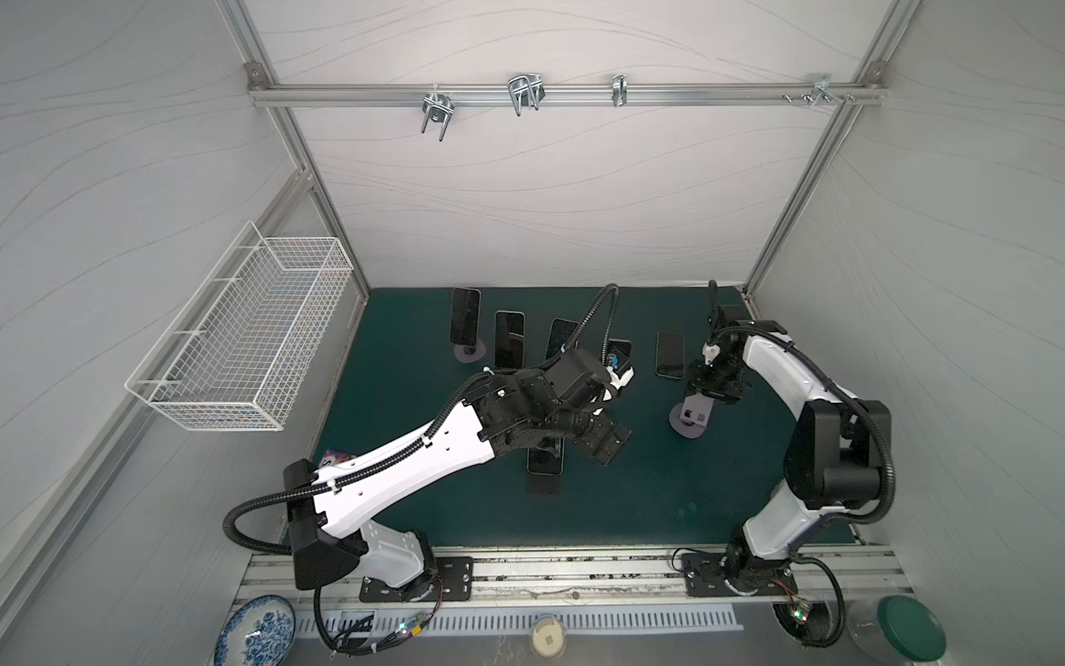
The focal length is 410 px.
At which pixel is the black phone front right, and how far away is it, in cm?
(670, 347), 110.3 cm
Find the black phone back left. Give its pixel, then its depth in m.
(466, 331), 1.028 m
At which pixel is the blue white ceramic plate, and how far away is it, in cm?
(260, 631), 68.6 cm
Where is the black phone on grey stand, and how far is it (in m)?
(565, 329), 0.974 m
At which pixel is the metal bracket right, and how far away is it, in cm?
(823, 90), 78.4 cm
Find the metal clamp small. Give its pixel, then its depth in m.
(619, 91), 0.807 m
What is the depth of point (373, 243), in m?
1.13
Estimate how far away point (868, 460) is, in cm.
48.2
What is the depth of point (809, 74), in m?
0.83
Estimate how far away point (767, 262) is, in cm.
117.3
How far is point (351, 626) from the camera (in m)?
0.73
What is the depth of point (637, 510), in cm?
83.4
